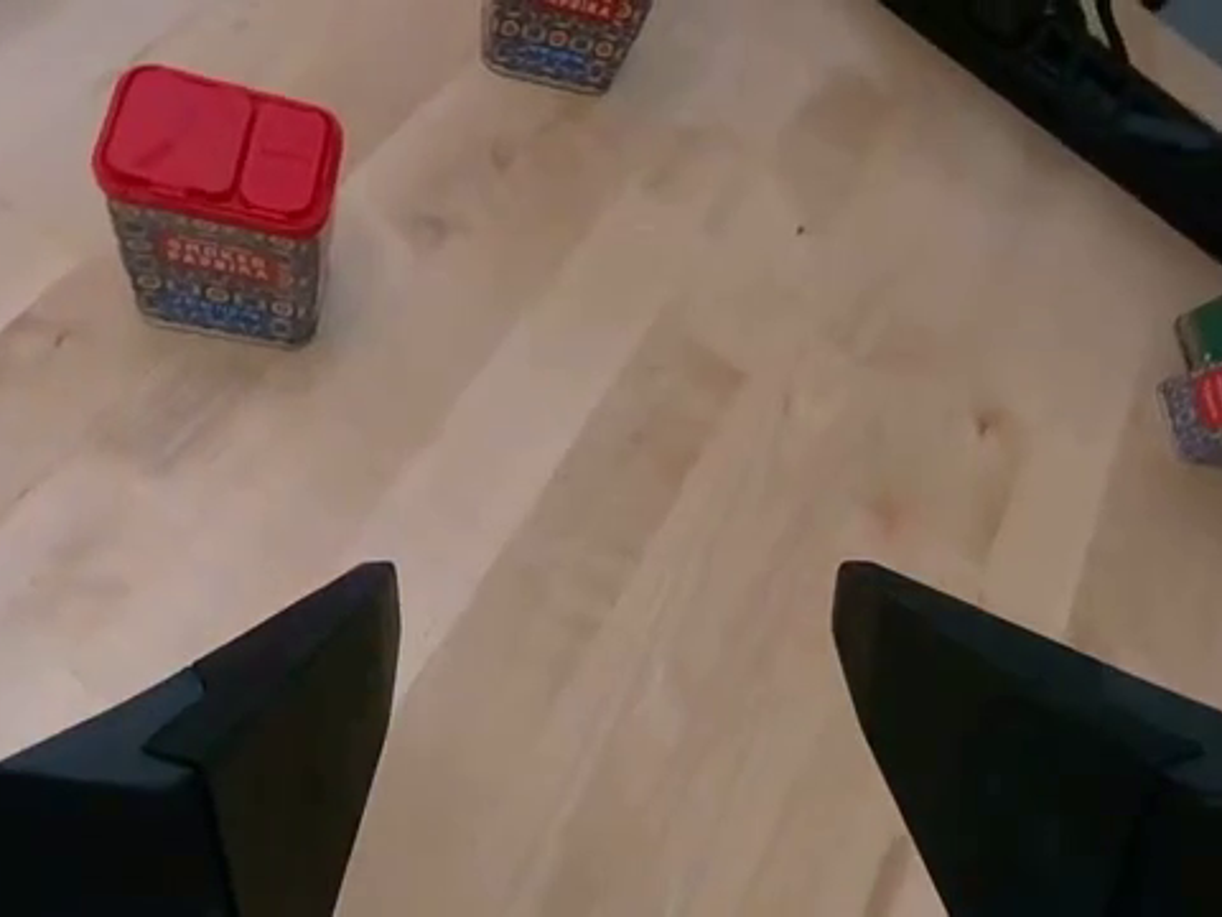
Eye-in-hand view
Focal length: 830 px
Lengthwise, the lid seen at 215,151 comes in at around 6.5 cm.
